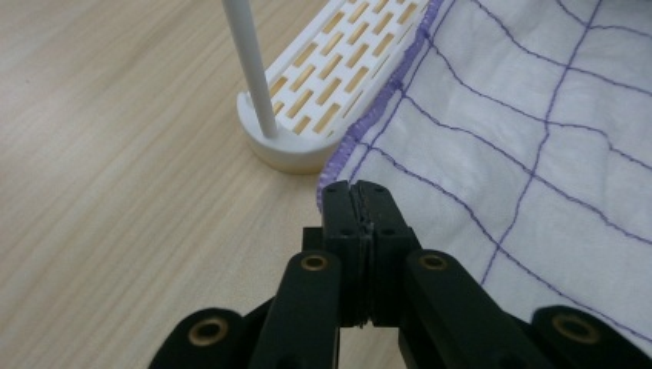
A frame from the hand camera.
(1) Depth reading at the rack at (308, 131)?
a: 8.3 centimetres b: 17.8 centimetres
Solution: b
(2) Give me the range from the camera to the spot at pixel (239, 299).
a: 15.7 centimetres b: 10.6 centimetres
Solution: a
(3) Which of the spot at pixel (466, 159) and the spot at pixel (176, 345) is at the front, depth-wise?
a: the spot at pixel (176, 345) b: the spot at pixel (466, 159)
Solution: a
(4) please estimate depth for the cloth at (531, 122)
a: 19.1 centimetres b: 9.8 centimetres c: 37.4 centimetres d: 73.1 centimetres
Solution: a
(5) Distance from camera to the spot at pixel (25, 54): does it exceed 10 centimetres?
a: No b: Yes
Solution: b
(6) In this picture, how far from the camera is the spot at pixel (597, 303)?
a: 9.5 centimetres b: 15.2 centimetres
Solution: b
